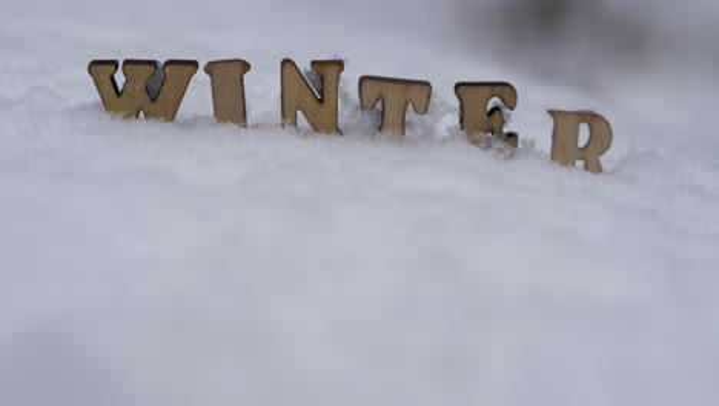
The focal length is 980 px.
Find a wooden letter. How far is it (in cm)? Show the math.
Location: (139, 86)
Opposite edges: (96, 85), (186, 88)
Size in the image = √((186 − 96)² + (88 − 85)²) = 90 px
True size ≈ 2.3 cm
Depth = focal length × true size ÷ size in the image = 980 × 2.3 ÷ 90 = 25.0 cm
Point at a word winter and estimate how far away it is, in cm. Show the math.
Location: (328, 100)
Opposite edges: (92, 77), (609, 128)
Size in the image = √((609 − 92)² + (128 − 77)²) = 520 px
True size ≈ 12.9 cm
Depth = focal length × true size ÷ size in the image = 980 × 12.9 ÷ 520 = 24.3 cm
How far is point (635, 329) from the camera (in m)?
0.19
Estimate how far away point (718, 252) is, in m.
0.21
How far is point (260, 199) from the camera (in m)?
0.21
